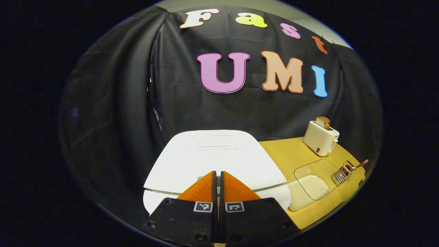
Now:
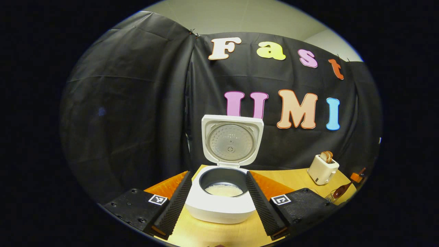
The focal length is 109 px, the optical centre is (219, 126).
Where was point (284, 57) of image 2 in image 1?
[265, 25]
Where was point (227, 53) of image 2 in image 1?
[202, 21]
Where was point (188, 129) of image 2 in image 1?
[155, 102]
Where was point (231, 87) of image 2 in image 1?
[205, 50]
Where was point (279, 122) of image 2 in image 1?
[264, 83]
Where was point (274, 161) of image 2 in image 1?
[262, 131]
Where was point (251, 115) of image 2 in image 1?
[231, 76]
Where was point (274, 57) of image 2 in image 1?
[255, 25]
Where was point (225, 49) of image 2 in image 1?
[200, 18]
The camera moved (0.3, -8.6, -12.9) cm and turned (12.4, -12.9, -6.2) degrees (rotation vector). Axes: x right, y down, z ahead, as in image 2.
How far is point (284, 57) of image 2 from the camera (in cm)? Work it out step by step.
In image 1: (265, 25)
Lens distortion: too large to triangulate
Estimated depth ≈ 55.9 cm
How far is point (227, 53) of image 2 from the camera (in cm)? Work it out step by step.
In image 1: (202, 21)
Lens distortion: too large to triangulate
Estimated depth ≈ 69.4 cm
